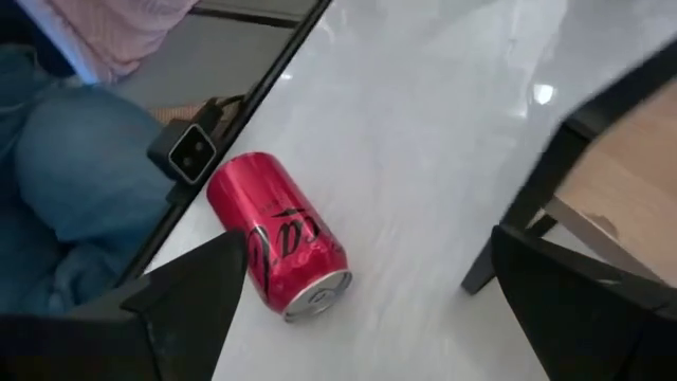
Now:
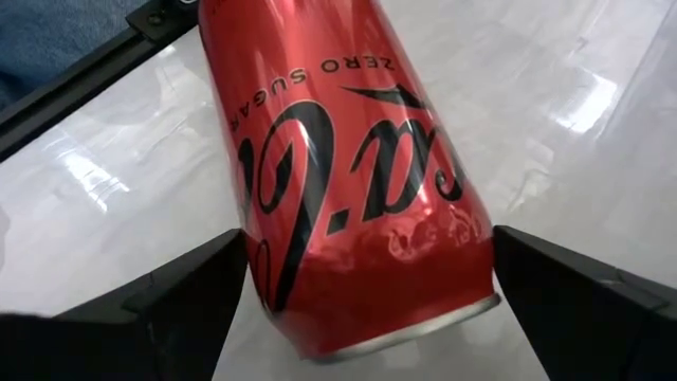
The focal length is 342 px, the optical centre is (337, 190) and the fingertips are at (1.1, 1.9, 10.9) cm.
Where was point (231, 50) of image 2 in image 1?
[228, 212]
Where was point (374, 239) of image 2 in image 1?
[288, 263]
